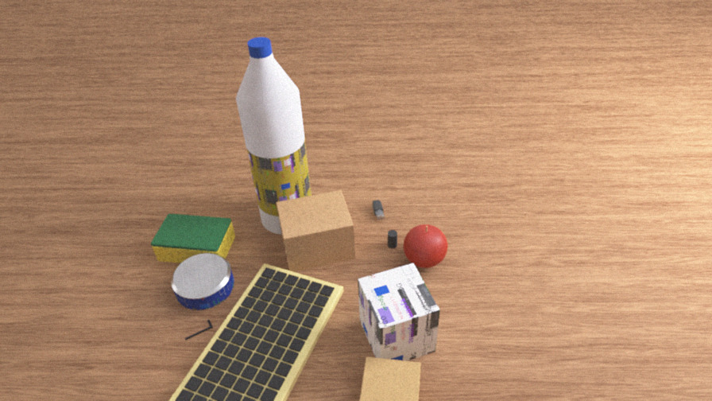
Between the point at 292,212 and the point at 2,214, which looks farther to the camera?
the point at 2,214

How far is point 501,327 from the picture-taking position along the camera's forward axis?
0.727 meters

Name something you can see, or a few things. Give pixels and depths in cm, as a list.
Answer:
- box (316, 231): 77.3 cm
- bottle (272, 133): 74.4 cm
- can (203, 282): 76.0 cm
- sponge (192, 237): 82.0 cm

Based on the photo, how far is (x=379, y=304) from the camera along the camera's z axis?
653 mm

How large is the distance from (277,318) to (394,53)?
0.828 m

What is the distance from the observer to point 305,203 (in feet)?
2.688

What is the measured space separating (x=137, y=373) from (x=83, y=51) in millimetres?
1038

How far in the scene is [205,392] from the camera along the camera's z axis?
0.652m

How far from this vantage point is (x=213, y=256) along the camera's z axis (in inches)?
31.33

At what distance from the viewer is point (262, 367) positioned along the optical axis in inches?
26.59

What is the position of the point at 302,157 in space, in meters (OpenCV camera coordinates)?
(-0.080, -0.064, 0.804)

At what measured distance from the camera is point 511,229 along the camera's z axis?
86.5 centimetres

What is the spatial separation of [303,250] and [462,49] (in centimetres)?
78.9

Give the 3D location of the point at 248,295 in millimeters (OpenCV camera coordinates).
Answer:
(-153, 135, 765)

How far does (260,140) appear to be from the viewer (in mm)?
754

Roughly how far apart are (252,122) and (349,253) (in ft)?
0.794

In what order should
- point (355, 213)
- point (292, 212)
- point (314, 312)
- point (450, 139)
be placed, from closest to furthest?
1. point (314, 312)
2. point (292, 212)
3. point (355, 213)
4. point (450, 139)

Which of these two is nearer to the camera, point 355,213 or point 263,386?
point 263,386
